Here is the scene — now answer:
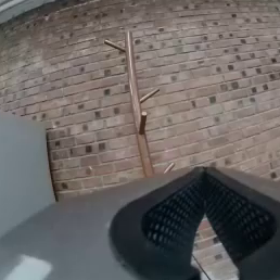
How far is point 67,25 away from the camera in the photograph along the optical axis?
41.50 inches

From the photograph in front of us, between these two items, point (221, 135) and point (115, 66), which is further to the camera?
point (115, 66)

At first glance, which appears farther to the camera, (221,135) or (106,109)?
(106,109)

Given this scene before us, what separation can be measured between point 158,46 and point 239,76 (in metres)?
0.538

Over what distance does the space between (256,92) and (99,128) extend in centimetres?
93.6

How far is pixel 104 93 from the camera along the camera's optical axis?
960mm

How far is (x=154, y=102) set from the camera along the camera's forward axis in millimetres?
893

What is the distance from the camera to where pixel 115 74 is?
948 mm

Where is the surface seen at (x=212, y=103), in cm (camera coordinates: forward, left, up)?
(82.2, -38.7, 18.9)

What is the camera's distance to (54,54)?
105.7 cm

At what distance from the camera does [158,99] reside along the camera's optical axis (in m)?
0.888

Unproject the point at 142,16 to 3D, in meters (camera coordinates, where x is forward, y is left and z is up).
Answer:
(0.928, 0.042, 0.806)

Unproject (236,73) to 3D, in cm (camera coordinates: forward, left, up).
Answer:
(78.7, -55.0, 38.1)

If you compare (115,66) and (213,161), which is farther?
(115,66)

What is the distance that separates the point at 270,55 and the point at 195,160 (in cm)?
85.3

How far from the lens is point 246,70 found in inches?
30.40

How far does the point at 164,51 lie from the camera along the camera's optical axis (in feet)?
2.907

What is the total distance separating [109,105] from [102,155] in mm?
271

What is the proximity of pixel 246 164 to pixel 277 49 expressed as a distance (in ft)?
2.723

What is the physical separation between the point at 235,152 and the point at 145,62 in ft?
2.395

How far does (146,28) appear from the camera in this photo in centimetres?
91.6
